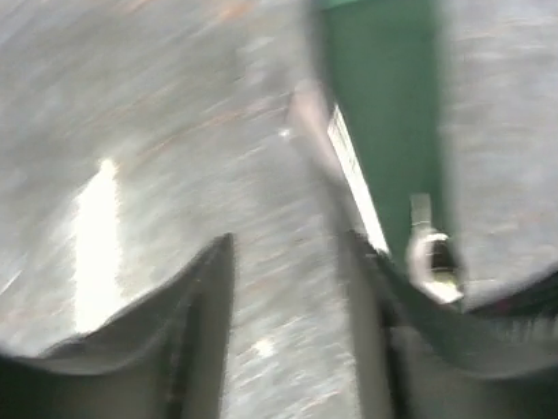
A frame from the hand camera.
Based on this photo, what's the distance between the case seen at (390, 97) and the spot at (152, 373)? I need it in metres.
0.255
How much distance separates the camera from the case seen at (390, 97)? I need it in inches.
11.6
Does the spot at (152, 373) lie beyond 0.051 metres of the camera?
Yes
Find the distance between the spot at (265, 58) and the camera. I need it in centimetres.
26.9
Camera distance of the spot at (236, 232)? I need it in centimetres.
27.6
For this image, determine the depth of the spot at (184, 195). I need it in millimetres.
256
